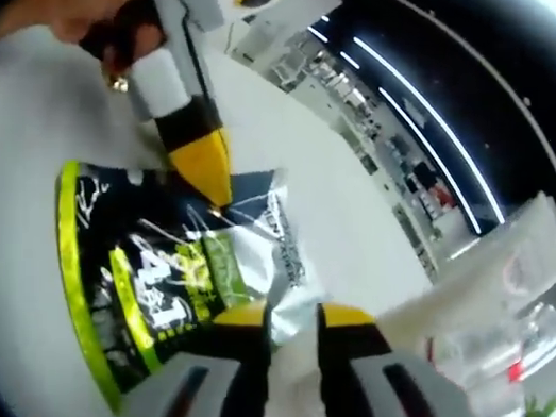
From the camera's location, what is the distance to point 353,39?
3953 millimetres

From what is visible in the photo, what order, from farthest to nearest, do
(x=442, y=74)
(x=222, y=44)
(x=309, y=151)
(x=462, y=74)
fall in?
1. (x=442, y=74)
2. (x=462, y=74)
3. (x=222, y=44)
4. (x=309, y=151)

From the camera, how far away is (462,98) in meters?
2.308

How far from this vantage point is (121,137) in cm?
14.4

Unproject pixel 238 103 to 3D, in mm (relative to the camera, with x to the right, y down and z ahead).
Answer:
(-72, -184, 360)

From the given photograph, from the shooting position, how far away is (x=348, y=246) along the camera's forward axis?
1.221 ft

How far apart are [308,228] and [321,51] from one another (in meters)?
5.480

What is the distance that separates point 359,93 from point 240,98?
5.048m

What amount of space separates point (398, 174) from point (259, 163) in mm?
4854

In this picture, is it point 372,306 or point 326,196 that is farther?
point 326,196

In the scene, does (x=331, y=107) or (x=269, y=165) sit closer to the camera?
(x=269, y=165)

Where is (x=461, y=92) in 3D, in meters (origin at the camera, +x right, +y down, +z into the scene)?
(2.836, -1.843, 2.240)

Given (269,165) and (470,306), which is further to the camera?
(269,165)

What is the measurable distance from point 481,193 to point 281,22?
512.8 centimetres

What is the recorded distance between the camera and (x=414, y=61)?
286.2cm

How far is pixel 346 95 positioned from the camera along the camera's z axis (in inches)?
177.02

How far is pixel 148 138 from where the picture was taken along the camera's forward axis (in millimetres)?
168

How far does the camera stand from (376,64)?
12.738 feet

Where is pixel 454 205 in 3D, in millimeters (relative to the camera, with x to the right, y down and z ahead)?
(3628, -49, 3569)

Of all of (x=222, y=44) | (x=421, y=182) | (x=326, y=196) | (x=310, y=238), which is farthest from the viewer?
(x=421, y=182)

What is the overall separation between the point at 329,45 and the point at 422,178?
386.6cm

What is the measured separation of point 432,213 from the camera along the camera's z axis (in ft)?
12.914

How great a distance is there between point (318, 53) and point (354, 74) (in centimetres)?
98.9
